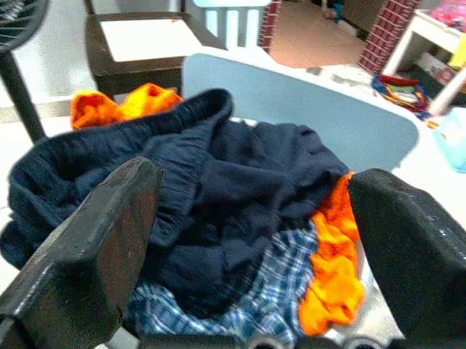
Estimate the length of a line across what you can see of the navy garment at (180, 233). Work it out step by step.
Actual size ≈ 19.0 cm
Opposite edges: (146, 118), (199, 296)
Apparent size = sqrt((199 - 146)^2 + (296 - 118)^2) = 186 px
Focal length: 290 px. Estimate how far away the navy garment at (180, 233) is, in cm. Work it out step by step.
Distance = focal length * actual size / apparent size = 290 * 19.0 / 186 = 29.6 cm
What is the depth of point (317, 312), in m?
0.27
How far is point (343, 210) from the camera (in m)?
0.35
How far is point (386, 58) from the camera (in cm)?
180.3
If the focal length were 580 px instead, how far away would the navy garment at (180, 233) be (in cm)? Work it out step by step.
Distance = focal length * actual size / apparent size = 580 * 19.0 / 186 = 59.2 cm
